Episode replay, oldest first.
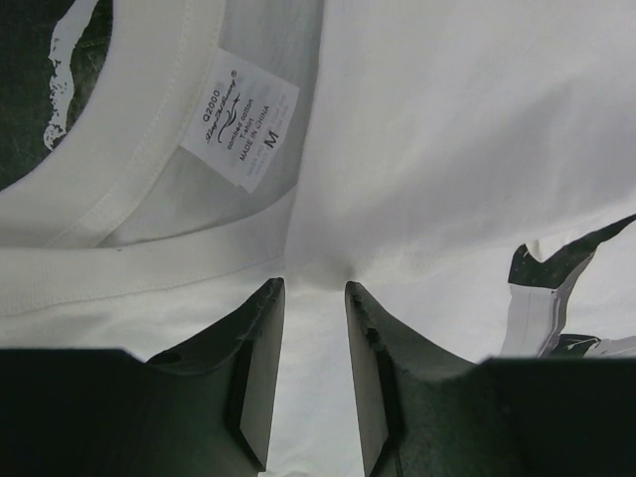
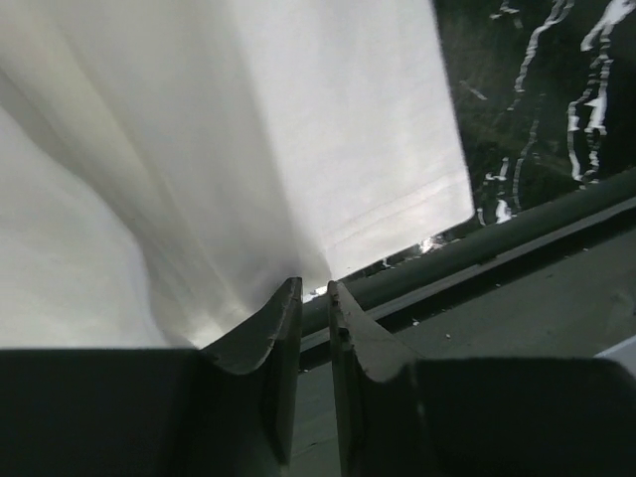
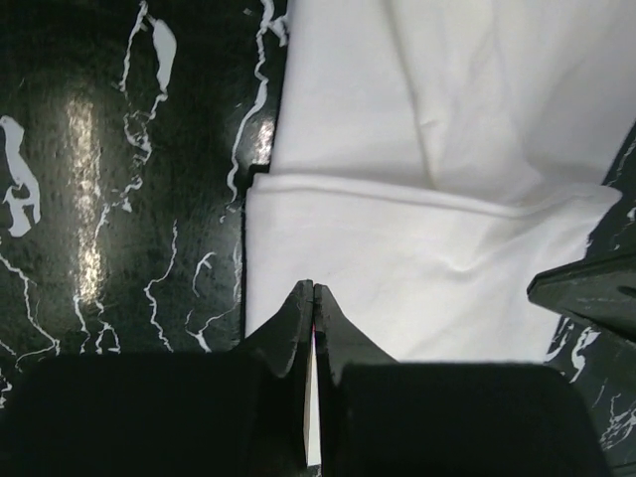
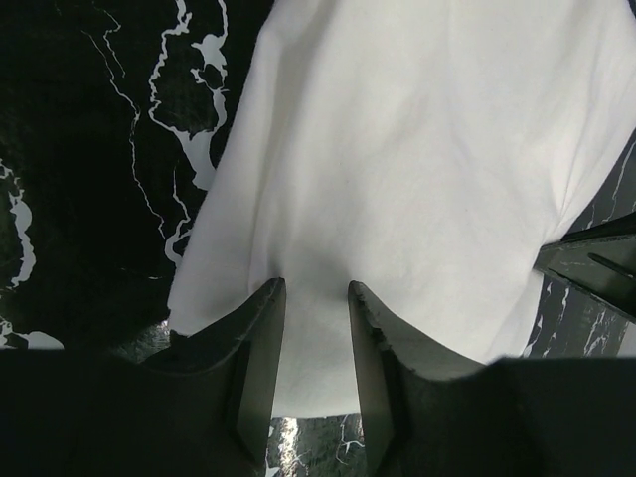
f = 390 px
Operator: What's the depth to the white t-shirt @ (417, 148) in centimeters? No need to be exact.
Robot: 17 cm
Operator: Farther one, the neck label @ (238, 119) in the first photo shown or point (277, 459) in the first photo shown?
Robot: Point (277, 459) in the first photo shown
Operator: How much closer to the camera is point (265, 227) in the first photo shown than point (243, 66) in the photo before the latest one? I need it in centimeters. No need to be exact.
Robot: 3 cm
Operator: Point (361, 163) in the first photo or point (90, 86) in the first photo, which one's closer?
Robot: Point (90, 86) in the first photo
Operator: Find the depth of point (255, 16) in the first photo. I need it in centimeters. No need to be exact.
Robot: 11 cm
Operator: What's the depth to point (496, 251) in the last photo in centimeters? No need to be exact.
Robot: 22 cm
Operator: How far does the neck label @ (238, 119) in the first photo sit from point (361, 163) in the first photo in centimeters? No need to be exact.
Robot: 5 cm
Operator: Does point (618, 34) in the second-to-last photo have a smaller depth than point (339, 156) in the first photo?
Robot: No
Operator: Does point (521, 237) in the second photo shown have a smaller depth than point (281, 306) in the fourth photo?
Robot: No
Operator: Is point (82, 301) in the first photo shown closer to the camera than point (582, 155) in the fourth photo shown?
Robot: Yes
